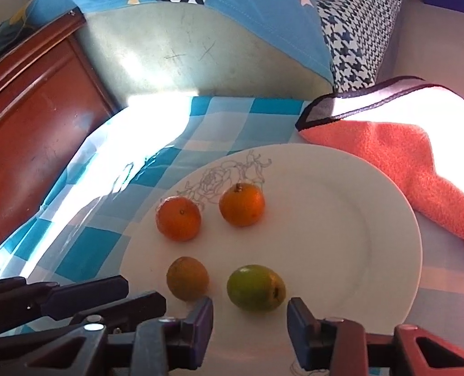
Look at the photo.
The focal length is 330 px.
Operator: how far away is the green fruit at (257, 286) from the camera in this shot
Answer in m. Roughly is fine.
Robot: Approximately 0.15 m.
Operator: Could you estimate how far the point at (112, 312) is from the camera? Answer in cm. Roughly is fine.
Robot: It's 14 cm away.
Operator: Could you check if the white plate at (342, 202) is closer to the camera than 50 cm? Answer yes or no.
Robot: Yes.
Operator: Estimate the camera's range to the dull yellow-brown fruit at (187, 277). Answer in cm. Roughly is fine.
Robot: The depth is 20 cm.
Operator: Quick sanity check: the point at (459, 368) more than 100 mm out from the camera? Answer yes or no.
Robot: No.
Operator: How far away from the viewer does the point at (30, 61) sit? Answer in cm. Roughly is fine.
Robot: Somewhere near 34 cm.
